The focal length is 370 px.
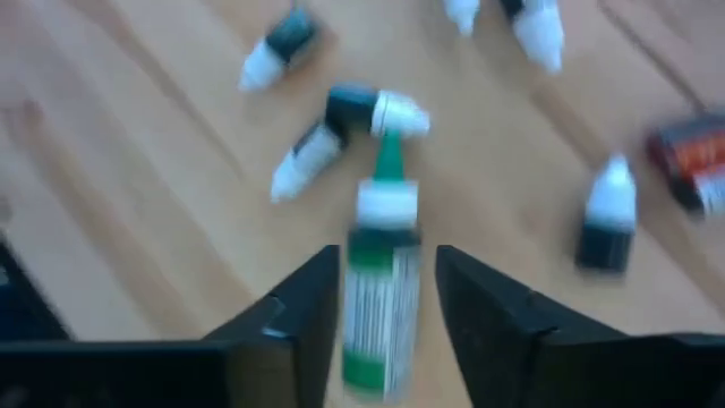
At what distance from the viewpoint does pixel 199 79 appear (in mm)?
208

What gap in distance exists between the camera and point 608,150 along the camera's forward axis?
0.158 metres

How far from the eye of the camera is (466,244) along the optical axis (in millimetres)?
179

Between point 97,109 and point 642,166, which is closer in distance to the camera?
point 642,166

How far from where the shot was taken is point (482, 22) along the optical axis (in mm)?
165

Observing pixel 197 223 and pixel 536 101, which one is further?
pixel 197 223

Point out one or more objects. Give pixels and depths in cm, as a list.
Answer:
- green-and-white food coloring bottle (380, 306): 16.0 cm

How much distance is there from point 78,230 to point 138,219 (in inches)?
2.12

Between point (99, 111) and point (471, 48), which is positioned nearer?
point (471, 48)

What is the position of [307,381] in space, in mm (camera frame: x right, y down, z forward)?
(-10, 32, 67)

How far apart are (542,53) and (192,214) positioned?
0.202 m

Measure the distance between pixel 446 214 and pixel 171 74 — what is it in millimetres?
175

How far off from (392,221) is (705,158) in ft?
0.396

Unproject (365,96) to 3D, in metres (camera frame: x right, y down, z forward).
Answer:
(0.002, -0.049, 0.167)

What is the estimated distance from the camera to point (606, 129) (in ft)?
0.515

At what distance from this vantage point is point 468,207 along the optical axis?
177 millimetres

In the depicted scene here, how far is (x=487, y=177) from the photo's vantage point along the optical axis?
0.173 meters

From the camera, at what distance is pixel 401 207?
15.9cm
